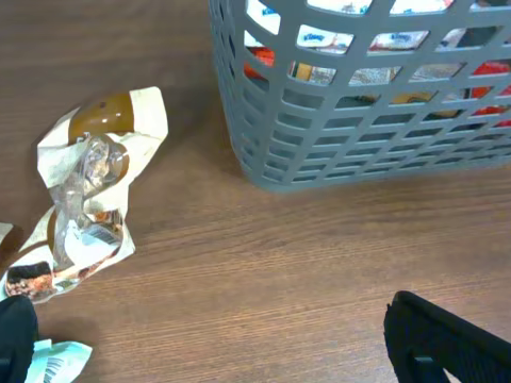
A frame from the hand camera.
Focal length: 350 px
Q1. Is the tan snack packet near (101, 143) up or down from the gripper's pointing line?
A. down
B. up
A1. A. down

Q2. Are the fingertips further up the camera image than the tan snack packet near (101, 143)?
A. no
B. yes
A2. A. no

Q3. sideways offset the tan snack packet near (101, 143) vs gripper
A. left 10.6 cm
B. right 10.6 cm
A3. A. left 10.6 cm

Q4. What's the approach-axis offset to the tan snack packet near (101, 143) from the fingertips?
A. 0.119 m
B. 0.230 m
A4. B. 0.230 m

